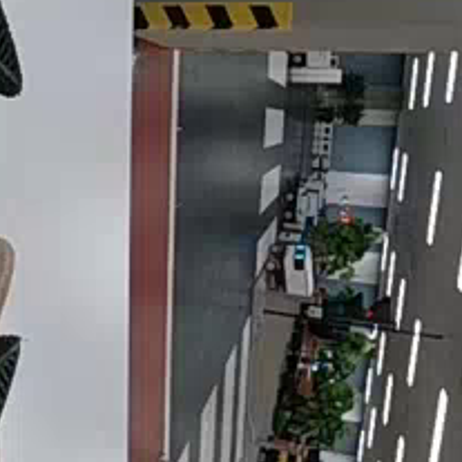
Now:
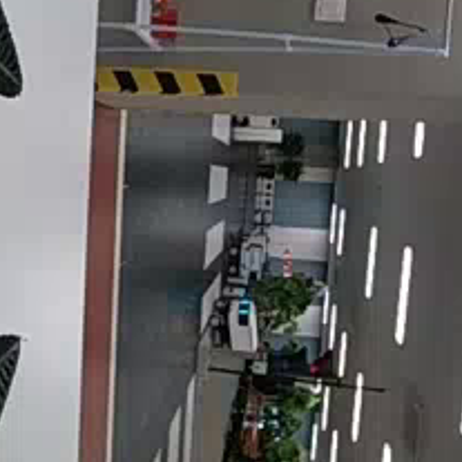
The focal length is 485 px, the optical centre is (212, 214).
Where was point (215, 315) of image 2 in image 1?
[270, 260]
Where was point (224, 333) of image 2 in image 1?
[279, 277]
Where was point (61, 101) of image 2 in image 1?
[99, 13]
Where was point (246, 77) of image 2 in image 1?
[302, 7]
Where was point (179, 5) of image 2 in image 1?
out of view
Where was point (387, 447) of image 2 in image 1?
[443, 393]
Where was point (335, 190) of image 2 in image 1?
[398, 134]
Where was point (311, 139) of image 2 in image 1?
[373, 79]
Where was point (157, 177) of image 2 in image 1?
[210, 121]
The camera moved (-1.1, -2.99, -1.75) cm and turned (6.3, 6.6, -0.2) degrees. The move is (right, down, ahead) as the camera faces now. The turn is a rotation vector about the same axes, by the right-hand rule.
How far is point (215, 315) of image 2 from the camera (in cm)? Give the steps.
Match in image 1: (270, 260)
Lens distortion: small
Corrected for the turn = (270, 260) rotated by (-6.3, -6.6, 0.2) degrees = (214, 314)
Parallax in x = 214 - 215 = -1 px, too small to triangulate
Depth by eye ≈ 773.0 cm
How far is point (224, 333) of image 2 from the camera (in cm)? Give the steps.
Match in image 1: (279, 277)
Lens distortion: small
Corrected for the turn = (279, 277) rotated by (-6.3, -6.6, 0.2) degrees = (223, 332)
Parallax in x = 223 - 224 = -1 px, too small to triangulate
Depth by eye ≈ 764.0 cm
